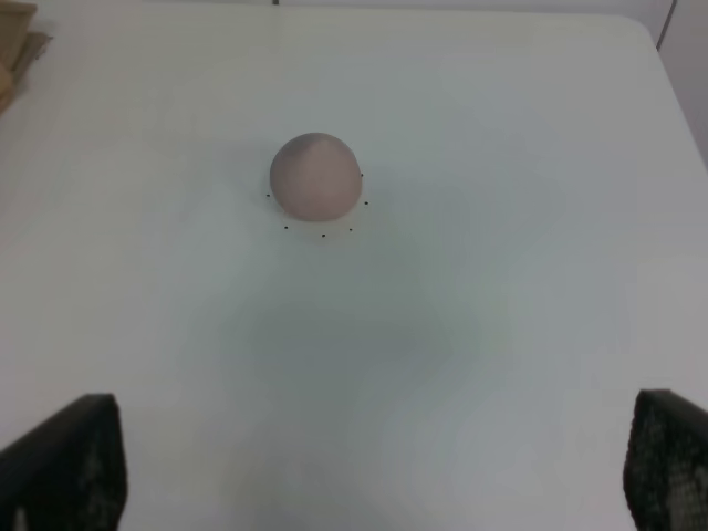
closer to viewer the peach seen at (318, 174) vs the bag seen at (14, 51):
The peach
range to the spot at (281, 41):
0.649 metres
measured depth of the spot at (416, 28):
0.675 metres
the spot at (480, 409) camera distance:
0.407 metres
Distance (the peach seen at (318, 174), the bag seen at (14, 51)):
0.307 metres
